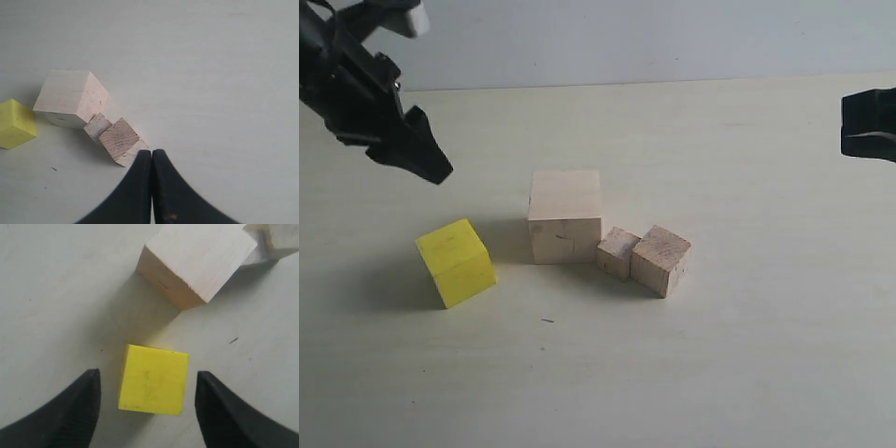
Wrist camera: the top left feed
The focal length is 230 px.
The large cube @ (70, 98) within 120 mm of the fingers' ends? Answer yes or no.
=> No.
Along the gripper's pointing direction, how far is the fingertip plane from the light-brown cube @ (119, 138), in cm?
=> Roughly 20.2 cm.
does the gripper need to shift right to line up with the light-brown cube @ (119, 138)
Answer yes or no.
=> No.
